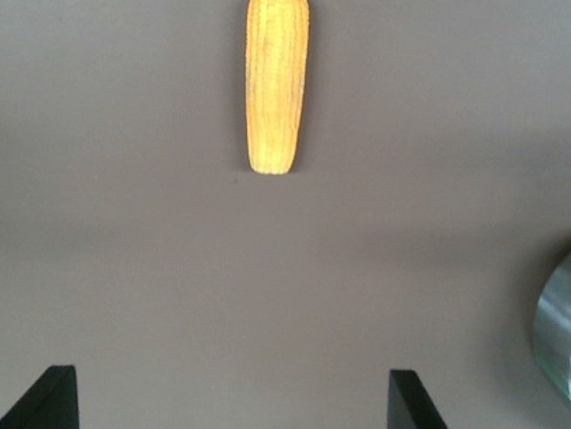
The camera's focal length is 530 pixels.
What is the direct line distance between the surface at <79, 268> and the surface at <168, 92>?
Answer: I get 205 mm.
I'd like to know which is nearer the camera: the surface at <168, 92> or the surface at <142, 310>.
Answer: The surface at <168, 92>, by the look of it.
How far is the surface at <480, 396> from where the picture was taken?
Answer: Its depth is about 576 mm.
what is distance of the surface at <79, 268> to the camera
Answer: I'd estimate 535 mm.
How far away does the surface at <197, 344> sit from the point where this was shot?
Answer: Depth: 562 mm.
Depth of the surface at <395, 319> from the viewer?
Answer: Around 546 mm.
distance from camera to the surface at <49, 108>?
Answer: The depth is 480 mm.
